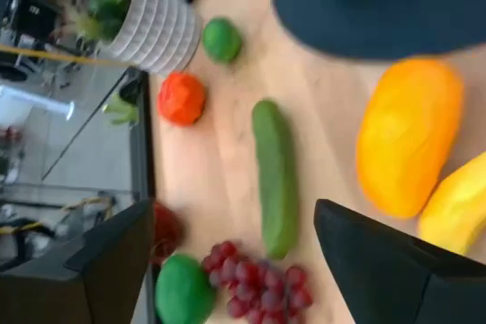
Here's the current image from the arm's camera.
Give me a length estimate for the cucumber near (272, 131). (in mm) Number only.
156
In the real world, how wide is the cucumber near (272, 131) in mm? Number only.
35
